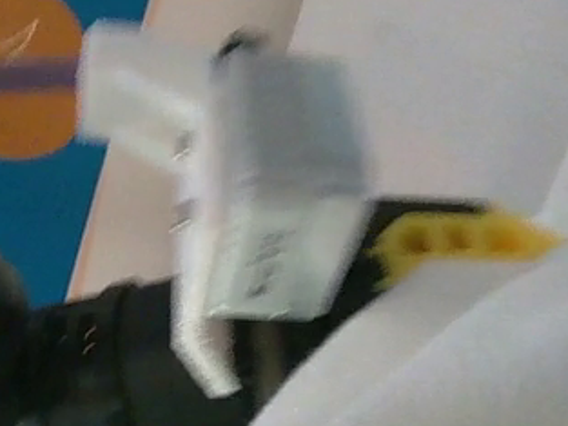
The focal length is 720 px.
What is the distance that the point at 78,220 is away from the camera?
697 mm

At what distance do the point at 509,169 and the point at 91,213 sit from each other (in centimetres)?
43.0

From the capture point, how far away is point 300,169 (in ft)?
0.41

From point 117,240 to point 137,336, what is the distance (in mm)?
548

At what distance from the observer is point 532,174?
1.308 ft

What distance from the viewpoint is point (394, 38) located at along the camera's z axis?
0.55m

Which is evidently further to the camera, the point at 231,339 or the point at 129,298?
the point at 129,298

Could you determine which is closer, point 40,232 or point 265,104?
point 265,104

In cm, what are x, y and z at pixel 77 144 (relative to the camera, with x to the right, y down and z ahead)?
(-20.2, -6.7, 68.6)

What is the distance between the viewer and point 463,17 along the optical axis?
0.49 m

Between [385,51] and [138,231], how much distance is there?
1.035 ft

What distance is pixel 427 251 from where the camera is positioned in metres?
0.19

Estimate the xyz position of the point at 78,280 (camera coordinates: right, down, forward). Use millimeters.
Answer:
(-208, 68, 706)

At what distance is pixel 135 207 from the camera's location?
2.364ft

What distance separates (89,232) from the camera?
70.4 centimetres

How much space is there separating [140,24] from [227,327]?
1.909 feet

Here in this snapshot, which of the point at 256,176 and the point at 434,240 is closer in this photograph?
the point at 256,176

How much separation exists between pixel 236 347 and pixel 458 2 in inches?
15.22

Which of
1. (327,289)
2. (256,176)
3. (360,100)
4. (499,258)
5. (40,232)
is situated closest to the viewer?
(256,176)

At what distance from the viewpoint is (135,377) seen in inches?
7.15

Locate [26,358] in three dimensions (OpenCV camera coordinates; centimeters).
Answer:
(-6.9, 3.9, 18.4)

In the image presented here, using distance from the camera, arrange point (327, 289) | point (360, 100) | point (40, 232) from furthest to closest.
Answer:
point (40, 232) → point (360, 100) → point (327, 289)

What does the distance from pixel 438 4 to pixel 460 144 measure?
11.6 cm
